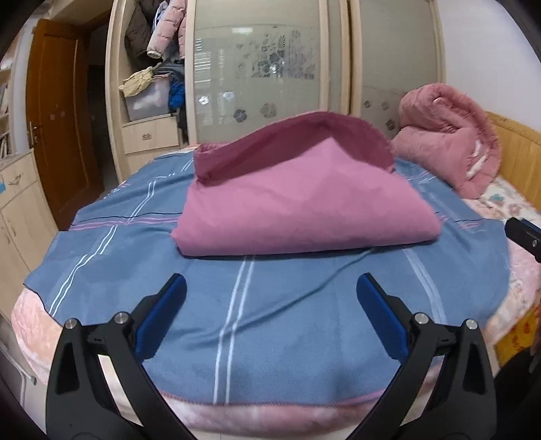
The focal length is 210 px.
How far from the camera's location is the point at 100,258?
0.286 m

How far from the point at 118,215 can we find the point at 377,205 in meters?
0.584

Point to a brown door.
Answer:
[57, 129]

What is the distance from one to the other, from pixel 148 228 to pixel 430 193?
847mm

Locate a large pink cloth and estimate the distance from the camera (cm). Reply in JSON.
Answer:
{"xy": [304, 206], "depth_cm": 32.8}

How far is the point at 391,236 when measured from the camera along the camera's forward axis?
340 millimetres

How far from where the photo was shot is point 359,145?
0.440m

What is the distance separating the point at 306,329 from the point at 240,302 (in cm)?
9.1

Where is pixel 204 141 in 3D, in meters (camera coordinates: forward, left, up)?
(1.145, 0.399, 0.446)

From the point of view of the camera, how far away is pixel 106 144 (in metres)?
1.777

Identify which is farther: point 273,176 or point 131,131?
point 131,131

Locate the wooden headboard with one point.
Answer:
(521, 149)

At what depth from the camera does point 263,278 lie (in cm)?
29.1

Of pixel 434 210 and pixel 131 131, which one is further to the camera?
pixel 131 131

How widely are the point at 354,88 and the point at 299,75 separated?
0.357 meters

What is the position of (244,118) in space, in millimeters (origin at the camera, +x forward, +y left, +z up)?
(1101, 152, 558)

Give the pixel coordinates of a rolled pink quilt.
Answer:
(450, 135)

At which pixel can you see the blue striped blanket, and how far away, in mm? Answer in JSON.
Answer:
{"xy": [271, 322], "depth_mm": 224}

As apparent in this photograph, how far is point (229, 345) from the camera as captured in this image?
19.5 cm

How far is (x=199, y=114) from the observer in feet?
3.470

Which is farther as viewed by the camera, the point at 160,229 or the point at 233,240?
the point at 160,229

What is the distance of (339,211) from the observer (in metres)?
0.330
